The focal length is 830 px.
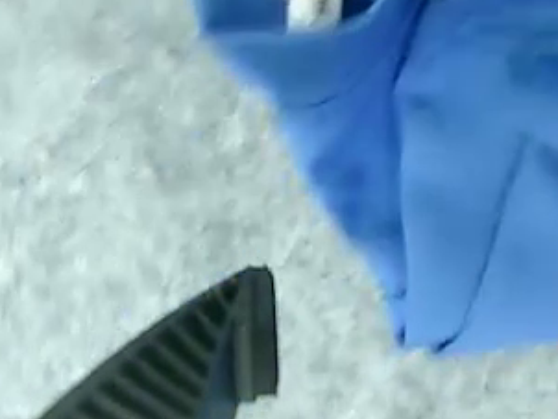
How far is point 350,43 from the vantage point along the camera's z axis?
0.490 feet

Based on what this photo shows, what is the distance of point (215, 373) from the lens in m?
0.110

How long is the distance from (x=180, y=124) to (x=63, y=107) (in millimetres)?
28

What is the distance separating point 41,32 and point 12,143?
28mm

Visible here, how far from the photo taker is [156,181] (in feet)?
0.652

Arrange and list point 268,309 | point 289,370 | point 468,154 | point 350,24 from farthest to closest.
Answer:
1. point 289,370
2. point 468,154
3. point 350,24
4. point 268,309

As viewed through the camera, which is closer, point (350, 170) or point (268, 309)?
point (268, 309)

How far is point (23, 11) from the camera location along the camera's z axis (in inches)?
7.55

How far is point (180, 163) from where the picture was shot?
19.6 cm

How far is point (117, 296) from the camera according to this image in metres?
0.210

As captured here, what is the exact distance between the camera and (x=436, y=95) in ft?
0.555

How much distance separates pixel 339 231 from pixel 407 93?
3.3 cm

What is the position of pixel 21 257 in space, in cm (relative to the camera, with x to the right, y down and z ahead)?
(-6.3, 1.2, 21.1)

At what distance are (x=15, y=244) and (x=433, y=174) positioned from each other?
0.105 meters

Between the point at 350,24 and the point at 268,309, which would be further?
the point at 350,24

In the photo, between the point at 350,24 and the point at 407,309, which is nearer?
the point at 350,24

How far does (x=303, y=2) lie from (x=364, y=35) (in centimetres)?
1.3

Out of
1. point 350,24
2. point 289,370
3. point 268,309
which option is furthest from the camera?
point 289,370

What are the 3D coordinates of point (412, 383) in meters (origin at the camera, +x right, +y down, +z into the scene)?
(0.033, 0.042, 0.205)

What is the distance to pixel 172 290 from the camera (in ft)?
0.679

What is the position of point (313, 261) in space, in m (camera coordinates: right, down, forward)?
(0.008, 0.012, 0.199)

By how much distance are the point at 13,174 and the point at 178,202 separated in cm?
4.0

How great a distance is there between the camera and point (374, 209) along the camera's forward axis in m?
0.176
